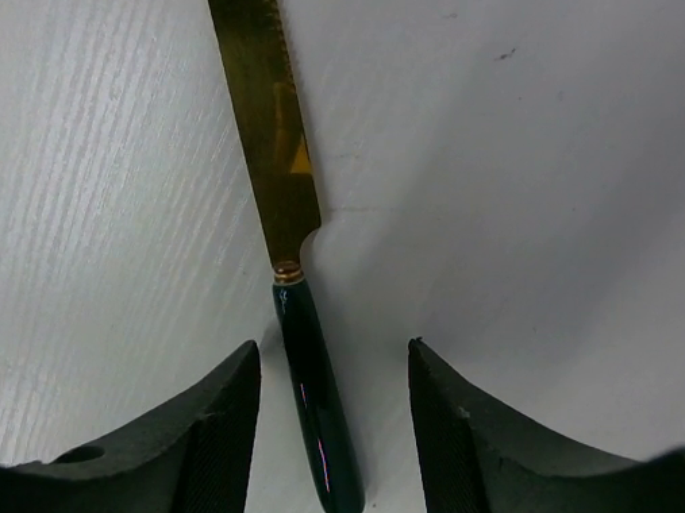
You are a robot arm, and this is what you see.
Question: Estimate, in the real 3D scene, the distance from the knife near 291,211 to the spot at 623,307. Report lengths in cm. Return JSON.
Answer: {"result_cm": 9.7}

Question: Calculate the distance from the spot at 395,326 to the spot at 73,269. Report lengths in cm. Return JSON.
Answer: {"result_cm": 9.4}

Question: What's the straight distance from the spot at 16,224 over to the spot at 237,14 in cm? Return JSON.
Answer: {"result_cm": 8.5}

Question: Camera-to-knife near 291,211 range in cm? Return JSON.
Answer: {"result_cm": 14.0}

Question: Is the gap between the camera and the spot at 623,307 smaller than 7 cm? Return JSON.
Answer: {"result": false}

